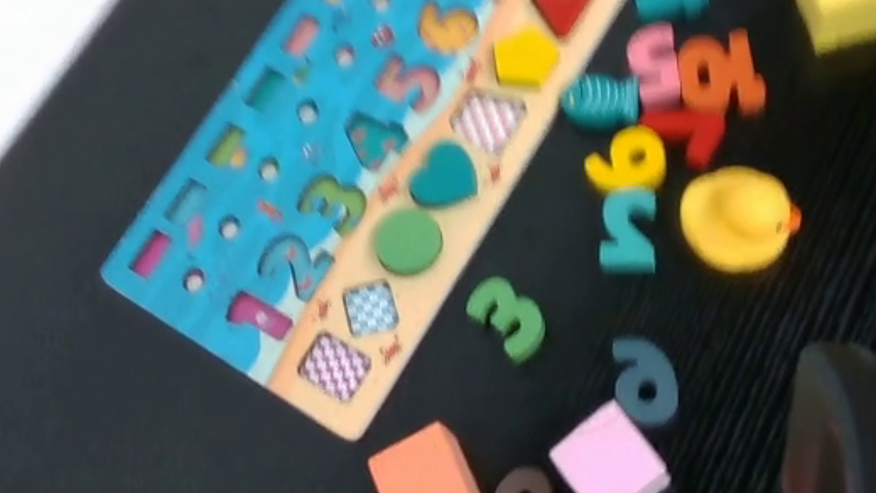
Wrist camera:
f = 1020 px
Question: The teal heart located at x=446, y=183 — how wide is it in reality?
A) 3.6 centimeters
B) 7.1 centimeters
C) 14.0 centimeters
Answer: A

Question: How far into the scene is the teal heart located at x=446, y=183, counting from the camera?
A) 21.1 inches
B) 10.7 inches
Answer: A

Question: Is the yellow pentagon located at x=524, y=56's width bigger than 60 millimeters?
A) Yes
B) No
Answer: B

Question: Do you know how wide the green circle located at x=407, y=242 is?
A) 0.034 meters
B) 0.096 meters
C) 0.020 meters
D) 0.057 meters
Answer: A

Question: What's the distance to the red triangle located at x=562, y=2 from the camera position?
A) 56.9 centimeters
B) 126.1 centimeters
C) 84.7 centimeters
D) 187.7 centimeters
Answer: A

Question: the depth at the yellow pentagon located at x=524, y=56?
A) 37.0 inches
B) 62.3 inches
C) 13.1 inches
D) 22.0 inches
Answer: D

